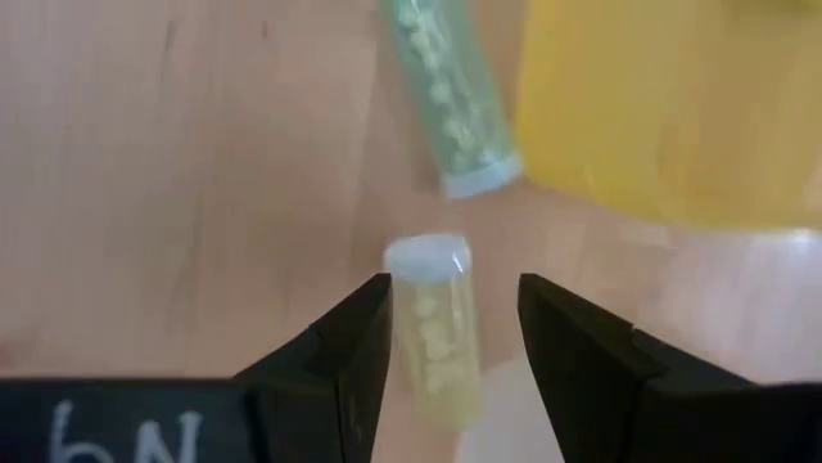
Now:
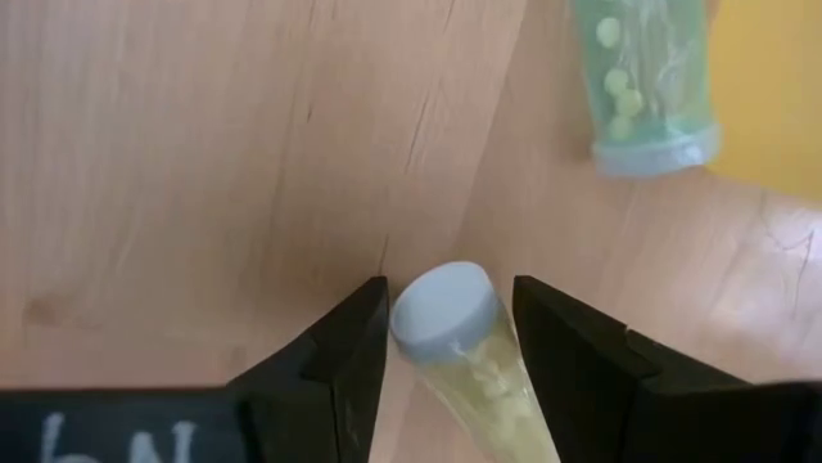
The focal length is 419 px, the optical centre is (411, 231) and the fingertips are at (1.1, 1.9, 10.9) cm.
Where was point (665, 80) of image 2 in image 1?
[475, 124]
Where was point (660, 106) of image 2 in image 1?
[478, 141]
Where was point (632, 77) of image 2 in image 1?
[459, 124]
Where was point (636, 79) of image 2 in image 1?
[462, 124]
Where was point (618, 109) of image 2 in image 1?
[460, 146]
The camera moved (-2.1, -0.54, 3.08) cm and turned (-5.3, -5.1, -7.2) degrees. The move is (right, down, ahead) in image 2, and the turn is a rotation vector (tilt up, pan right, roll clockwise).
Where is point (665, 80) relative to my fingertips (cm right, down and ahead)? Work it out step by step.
In image 1: (475, 124)
Lens distortion: small
Without the rotation = (475, 124) rotated by (5.3, 5.1, 7.2) degrees = (532, 91)
Parallax in x = 532 - 665 = -133 px
Pixels from centre = 532 - 411 = 121 px
Depth = (focal length * move right - pixels from centre * move ahead) / parallax = (419 * (-2.1) - 121 * 3.08) / (-133) = (-879.9 - 372.68) / (-133) = -1252.58 / (-133) = 9.4 cm
Right of the camera = (x - centre x) * depth / focal length = (665 - 411) * 9.4 / 419 = 5.7 cm
Down from the camera = (y - centre y) * depth / focal length = (80 - 231) * 9.4 / 419 = -3.4 cm
Offset = (right, down, depth) - fingertips = (5.7, -3.4, 9.4) - (1.1, 1.9, 10.9) = (4.6, -5.3, -1.5) cm
If I closed now, would that point be between the fingertips? no
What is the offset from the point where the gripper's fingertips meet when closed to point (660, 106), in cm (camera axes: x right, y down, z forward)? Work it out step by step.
In image 1: (478, 141)
Lens distortion: small
Without the rotation = (478, 141) rotated by (5.3, 5.1, 7.2) degrees = (533, 109)
Parallax in x = 533 - 660 = -127 px
Pixels from centre = 533 - 411 = 122 px
Depth = (focal length * move right - pixels from centre * move ahead) / parallax = (419 * (-2.1) - 122 * 3.08) / (-127) = (-879.9 - 375.76) / (-127) = -1255.66 / (-127) = 9.9 cm
Right of the camera = (x - centre x) * depth / focal length = (660 - 411) * 9.9 / 419 = 5.9 cm
Down from the camera = (y - centre y) * depth / focal length = (106 - 231) * 9.9 / 419 = -3.0 cm
Offset = (right, down, depth) - fingertips = (5.9, -3.0, 9.9) - (1.1, 1.9, 10.9) = (4.8, -4.9, -1.0) cm
If I closed now, would that point be between the fingertips? no
